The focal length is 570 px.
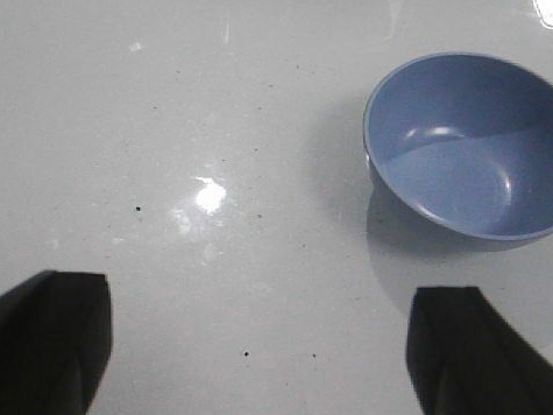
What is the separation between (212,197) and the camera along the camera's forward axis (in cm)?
37.1

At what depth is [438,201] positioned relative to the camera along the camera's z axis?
37.4 centimetres

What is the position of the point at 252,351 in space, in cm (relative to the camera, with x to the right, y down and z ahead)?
(-1.4, 8.0, 32.3)

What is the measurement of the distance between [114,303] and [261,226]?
99mm

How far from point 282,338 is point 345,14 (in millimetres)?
273

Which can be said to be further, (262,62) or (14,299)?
(262,62)

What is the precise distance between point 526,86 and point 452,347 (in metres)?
0.319

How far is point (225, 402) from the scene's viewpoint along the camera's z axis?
1.015 feet

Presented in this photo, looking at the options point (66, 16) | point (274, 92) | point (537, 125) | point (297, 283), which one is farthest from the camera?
point (66, 16)

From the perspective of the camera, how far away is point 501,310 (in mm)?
341

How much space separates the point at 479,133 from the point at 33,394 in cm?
36.4

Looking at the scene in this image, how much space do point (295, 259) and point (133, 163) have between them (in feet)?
0.419

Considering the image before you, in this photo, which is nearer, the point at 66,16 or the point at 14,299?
the point at 14,299

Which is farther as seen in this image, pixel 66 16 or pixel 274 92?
pixel 66 16

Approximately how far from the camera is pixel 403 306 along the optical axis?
340mm

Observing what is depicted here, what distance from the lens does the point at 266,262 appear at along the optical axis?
0.349 meters

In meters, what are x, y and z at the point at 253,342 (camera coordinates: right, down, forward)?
(-0.013, 0.076, 0.326)

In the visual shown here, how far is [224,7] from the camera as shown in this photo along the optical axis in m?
0.462

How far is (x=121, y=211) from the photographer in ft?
1.194

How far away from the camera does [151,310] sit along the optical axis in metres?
0.333

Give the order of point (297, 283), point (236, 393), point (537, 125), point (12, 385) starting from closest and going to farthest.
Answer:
point (12, 385) → point (236, 393) → point (297, 283) → point (537, 125)

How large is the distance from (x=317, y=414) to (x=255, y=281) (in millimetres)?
81

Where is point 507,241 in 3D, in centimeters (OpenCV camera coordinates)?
(12.0, 1.8, 30.1)
